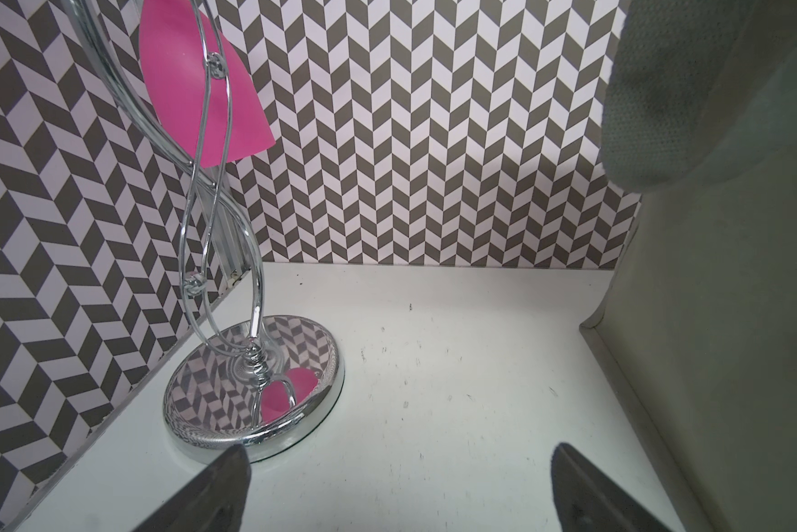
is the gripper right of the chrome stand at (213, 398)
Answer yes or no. Yes
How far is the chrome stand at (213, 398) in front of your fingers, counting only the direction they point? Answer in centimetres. Roughly 13.5 centimetres ahead of the tips.
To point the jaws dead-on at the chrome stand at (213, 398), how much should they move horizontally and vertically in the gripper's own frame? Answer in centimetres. It's 14.6 centimetres left and 13.5 centimetres down.
